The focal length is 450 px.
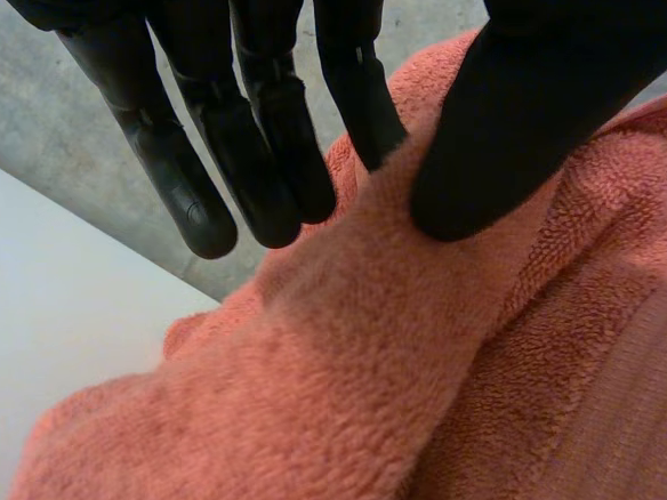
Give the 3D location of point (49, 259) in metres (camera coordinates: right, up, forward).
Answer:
(-0.240, -0.008, 0.373)

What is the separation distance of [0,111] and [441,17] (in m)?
0.455

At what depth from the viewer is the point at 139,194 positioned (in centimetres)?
45.8

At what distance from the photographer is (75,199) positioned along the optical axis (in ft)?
1.469

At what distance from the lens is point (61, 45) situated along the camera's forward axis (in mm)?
424

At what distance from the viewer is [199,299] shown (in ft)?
1.498

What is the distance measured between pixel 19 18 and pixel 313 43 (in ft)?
0.911

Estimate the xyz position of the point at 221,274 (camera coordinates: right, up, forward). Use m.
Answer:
(-0.123, -0.027, 0.487)

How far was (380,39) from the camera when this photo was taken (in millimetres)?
474

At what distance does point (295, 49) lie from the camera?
45.9 cm

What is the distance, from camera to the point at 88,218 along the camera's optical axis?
1.486 ft

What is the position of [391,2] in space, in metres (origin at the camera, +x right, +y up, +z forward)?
(0.061, 0.261, 0.469)

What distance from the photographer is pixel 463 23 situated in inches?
19.17

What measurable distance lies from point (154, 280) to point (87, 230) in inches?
3.20

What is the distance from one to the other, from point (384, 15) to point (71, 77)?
12.63 inches

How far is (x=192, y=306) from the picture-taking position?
44.1 centimetres
